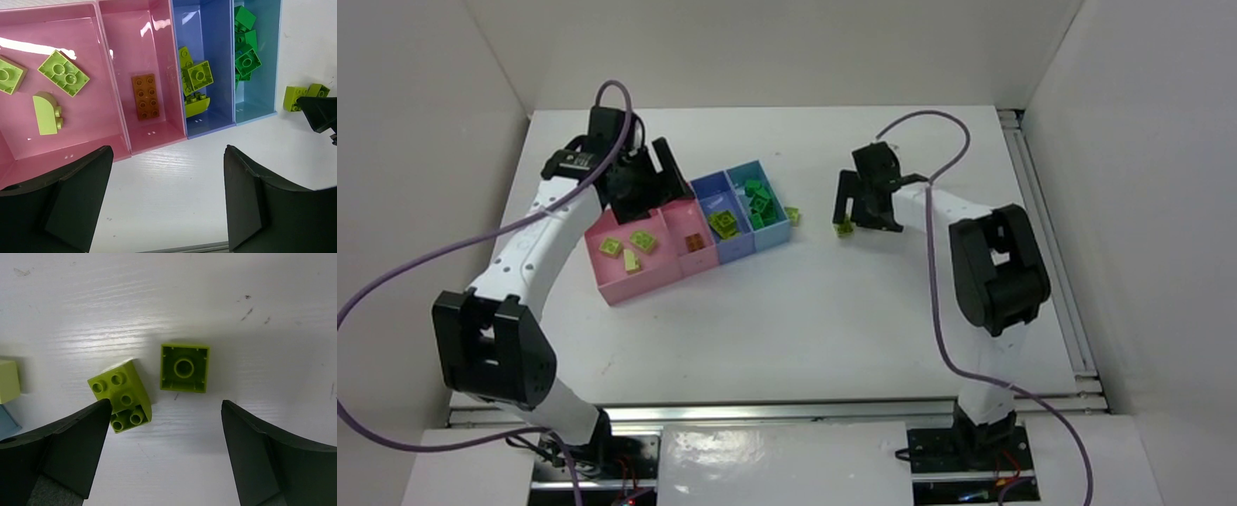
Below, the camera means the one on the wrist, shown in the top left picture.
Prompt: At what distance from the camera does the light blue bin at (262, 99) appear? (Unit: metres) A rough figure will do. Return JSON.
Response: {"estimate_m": 0.32}

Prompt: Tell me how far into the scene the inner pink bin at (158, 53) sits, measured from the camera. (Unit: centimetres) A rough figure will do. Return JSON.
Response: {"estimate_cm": 28}

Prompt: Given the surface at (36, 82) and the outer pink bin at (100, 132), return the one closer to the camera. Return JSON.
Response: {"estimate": "surface at (36, 82)"}

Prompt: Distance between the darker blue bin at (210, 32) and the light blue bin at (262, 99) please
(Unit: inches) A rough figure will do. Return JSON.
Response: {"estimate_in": 5}

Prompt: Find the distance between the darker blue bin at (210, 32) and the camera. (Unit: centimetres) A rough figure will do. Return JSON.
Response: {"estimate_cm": 28}

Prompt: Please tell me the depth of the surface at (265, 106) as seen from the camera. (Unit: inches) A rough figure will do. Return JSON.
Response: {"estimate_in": 13}

